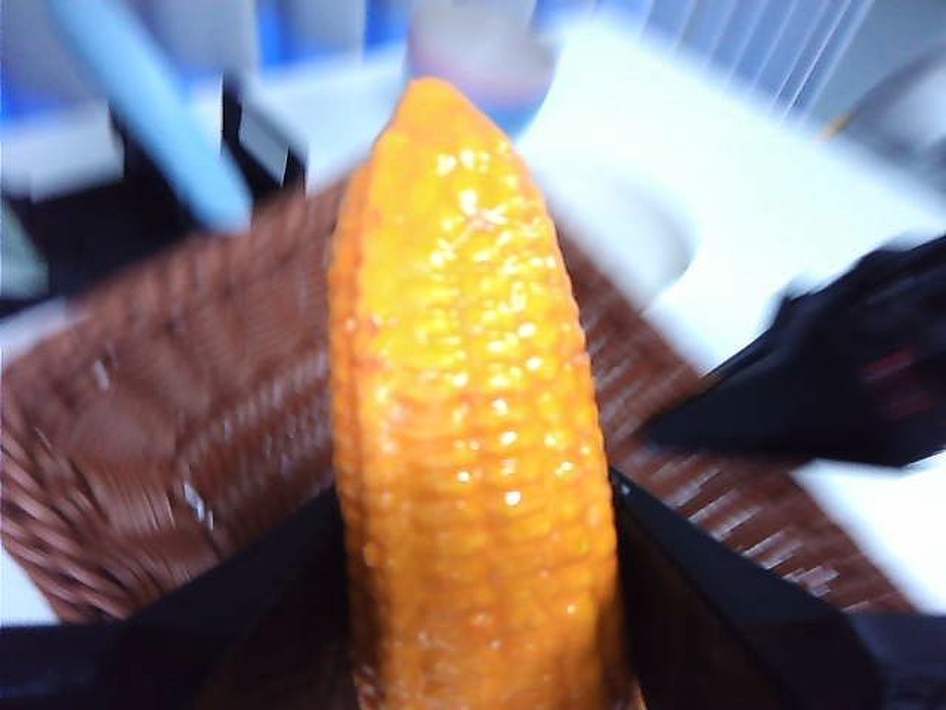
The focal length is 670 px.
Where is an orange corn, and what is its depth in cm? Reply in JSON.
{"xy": [470, 466], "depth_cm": 8.6}
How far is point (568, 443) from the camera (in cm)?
9.2
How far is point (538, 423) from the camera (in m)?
0.09
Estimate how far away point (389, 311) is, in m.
0.09
